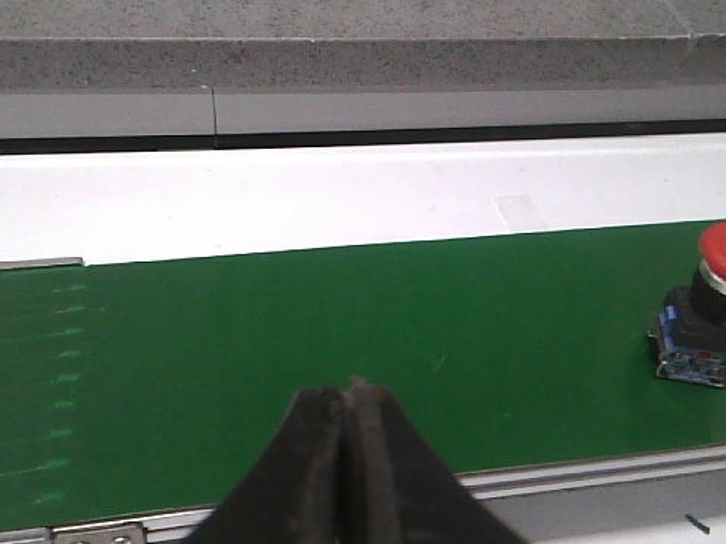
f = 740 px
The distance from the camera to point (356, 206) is 55.1 cm.
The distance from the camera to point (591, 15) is 59.1 cm.
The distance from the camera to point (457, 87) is 58.7 cm.
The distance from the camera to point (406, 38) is 54.2 cm.
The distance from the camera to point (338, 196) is 55.8 cm.
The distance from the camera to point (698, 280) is 35.1 cm.
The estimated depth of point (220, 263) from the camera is 39.6 cm.
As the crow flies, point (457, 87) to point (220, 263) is 28.2 cm.
